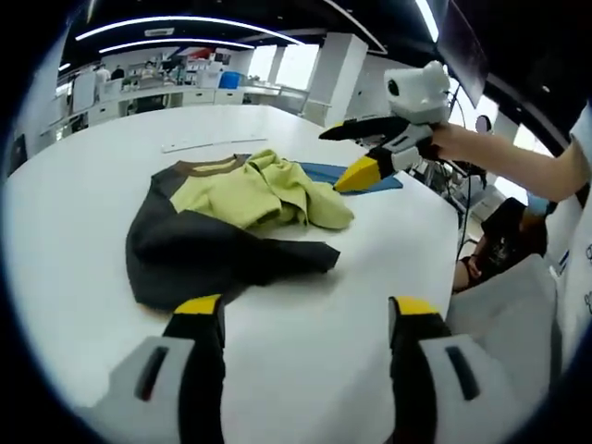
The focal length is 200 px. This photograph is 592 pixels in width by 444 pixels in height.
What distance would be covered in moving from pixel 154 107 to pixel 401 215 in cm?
323.1

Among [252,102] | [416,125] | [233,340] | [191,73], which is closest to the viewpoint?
[233,340]

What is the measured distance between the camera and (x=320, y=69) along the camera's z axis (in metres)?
3.631

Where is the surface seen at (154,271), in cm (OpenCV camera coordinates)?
(-14.2, 5.0, 13.9)

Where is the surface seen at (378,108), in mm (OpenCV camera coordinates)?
(1925, -2840, 4236)

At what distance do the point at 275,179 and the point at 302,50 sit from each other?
6.633 metres

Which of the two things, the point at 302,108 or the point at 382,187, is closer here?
the point at 382,187

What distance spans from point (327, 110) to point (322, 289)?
4448 mm

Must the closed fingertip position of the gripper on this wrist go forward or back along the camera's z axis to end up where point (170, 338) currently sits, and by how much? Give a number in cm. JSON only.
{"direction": "back", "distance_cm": 6.7}

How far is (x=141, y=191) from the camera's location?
0.745ft

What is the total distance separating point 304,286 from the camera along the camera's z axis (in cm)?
19.6

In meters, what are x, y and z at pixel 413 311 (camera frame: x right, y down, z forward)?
(0.058, 0.049, 0.083)

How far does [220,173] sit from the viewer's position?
0.310 m

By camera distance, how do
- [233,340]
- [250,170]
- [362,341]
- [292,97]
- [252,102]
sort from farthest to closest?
[252,102] > [292,97] > [250,170] > [362,341] > [233,340]

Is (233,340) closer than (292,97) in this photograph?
Yes

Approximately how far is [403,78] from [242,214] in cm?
23.7

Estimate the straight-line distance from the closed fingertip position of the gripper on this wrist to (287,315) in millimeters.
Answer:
59

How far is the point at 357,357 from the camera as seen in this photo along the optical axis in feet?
0.472

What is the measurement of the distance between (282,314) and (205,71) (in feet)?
8.513

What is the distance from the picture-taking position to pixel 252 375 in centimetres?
11.3

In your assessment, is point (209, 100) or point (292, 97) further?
point (292, 97)

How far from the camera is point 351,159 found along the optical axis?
0.582 metres

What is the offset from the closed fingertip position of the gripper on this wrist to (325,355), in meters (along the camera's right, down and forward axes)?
(0.021, 0.071, 0.017)

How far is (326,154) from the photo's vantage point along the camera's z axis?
1.804 ft

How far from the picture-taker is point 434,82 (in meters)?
0.138

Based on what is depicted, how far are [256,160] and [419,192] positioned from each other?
20.30 inches

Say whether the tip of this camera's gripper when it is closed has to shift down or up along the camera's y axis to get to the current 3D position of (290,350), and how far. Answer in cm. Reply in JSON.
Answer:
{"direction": "down", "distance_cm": 6.2}
